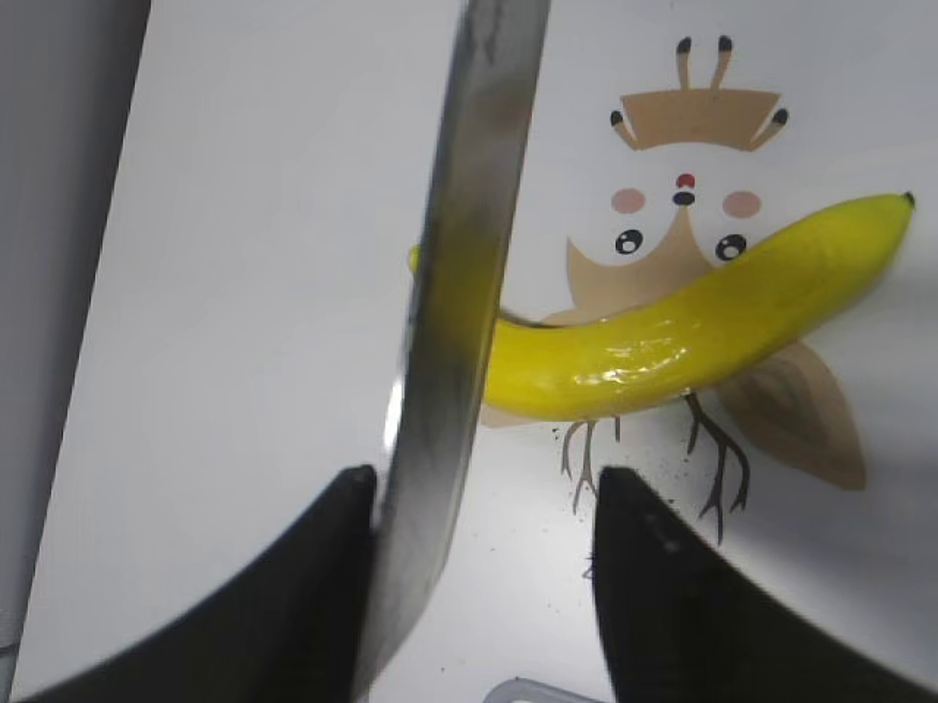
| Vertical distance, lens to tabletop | 11.2 inches |
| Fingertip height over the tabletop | 6.7 inches |
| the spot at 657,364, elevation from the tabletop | 1.4 inches |
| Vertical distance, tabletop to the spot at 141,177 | 0.0 inches |
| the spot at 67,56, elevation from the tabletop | 1.2 inches |
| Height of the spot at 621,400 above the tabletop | 1.1 inches |
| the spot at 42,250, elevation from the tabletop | 0.9 inches |
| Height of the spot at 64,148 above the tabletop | 0.9 inches |
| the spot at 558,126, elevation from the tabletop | 0.0 inches |
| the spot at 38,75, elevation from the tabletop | 1.8 inches |
